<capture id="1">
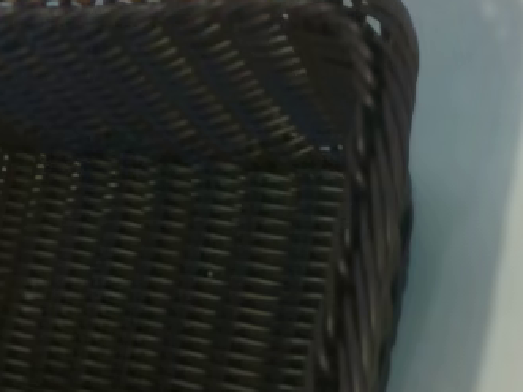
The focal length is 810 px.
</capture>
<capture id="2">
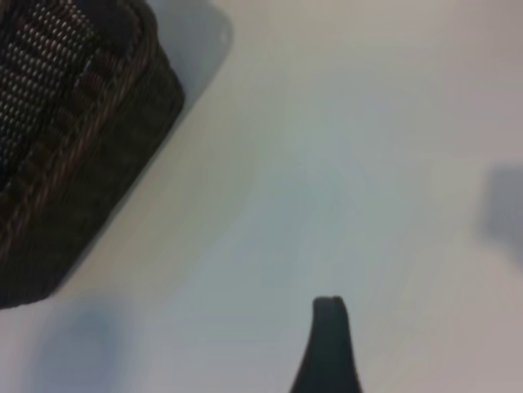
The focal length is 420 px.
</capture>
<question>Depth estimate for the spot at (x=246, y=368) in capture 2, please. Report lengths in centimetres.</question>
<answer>32.2 cm.</answer>
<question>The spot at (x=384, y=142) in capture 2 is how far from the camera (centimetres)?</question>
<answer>34.0 cm.</answer>
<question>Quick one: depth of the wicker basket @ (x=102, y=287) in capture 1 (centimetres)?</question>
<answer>36.7 cm.</answer>
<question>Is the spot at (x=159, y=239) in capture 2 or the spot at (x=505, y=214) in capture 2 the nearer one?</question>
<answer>The spot at (x=505, y=214) in capture 2.</answer>
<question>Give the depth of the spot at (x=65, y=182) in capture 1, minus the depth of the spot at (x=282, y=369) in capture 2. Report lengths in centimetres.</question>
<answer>8.4 cm.</answer>
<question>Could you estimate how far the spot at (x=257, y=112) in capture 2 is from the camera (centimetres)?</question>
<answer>40.3 cm.</answer>
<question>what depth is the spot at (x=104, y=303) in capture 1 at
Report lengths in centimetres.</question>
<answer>36.4 cm.</answer>
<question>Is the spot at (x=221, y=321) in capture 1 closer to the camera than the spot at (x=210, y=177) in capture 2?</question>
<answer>Yes.</answer>
